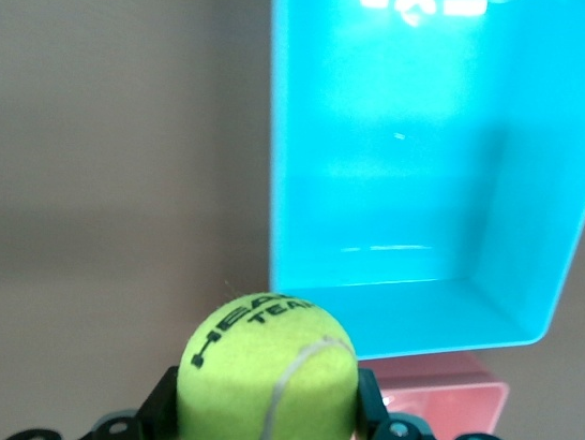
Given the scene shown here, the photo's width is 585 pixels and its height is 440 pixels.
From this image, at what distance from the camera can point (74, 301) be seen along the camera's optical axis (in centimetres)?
38.6

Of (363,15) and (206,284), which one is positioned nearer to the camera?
(363,15)

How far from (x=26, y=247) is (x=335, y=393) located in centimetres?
33.7

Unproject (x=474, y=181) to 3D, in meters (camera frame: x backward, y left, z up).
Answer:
(-0.412, -0.182, 0.038)

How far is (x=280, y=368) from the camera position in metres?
0.125

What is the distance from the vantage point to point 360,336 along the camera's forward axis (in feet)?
1.171

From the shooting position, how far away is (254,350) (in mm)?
128

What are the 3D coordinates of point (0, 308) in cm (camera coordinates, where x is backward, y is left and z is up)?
(-37.7, 26.6, -8.1)

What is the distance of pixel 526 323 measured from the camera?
380mm

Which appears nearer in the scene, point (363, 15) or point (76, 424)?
point (363, 15)

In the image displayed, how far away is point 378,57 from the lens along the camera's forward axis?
353mm

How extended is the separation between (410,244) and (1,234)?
14.82 inches

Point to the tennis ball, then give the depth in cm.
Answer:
[267, 389], 12.2 cm

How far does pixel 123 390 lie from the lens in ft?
1.418

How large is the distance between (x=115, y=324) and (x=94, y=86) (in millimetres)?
220

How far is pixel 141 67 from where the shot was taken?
1.063 feet

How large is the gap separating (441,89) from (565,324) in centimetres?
35.3

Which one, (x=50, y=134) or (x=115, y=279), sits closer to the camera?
(x=50, y=134)
